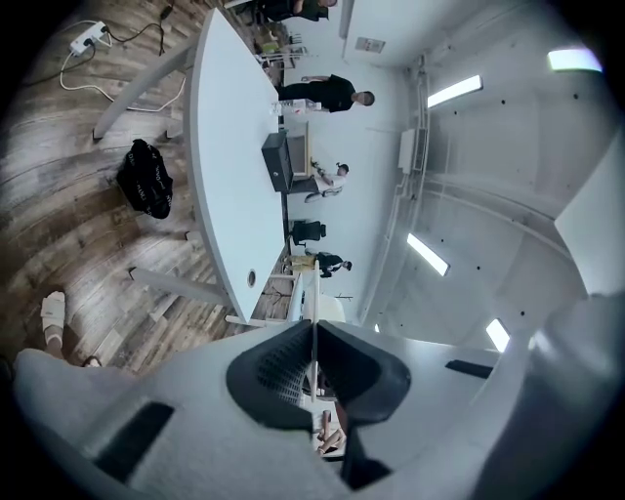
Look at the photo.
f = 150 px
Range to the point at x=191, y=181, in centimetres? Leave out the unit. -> 24.4
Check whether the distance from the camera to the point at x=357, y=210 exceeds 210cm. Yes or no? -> Yes.
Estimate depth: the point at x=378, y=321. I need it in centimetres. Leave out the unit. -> 456.7
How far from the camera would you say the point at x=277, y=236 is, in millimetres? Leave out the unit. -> 815
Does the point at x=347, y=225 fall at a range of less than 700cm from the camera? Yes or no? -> Yes.
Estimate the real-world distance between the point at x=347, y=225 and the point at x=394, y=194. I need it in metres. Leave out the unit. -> 1.520
